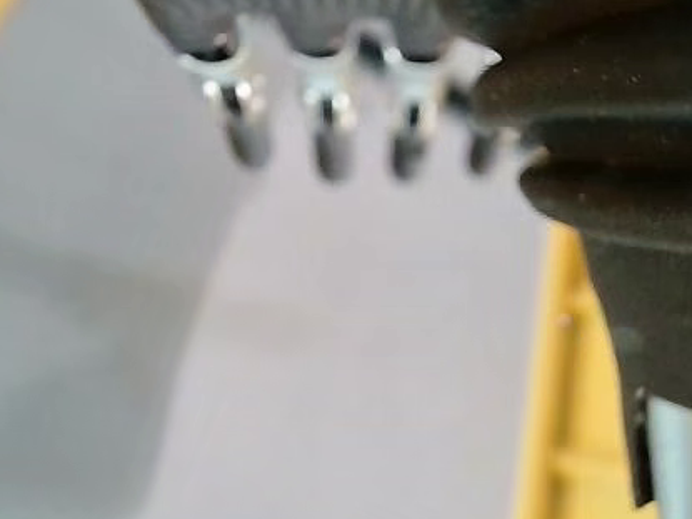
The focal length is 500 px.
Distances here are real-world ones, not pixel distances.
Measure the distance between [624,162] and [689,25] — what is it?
17 mm

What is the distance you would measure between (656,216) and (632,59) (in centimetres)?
1.7

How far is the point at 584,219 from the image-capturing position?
0.202 feet

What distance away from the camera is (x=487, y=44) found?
0.06 m

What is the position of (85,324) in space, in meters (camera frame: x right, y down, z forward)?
(-0.333, 0.084, 0.647)

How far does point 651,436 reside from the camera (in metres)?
0.08

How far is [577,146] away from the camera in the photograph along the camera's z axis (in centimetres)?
6.2

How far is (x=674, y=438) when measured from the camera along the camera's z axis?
73 mm

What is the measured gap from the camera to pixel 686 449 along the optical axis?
7.2 cm

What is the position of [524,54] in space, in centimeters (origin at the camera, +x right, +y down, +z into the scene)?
(2.0, -2.3, 5.7)

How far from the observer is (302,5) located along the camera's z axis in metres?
0.08

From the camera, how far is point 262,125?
0.455ft

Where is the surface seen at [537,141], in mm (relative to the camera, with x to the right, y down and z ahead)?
(26, -16, 68)

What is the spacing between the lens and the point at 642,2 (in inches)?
1.87
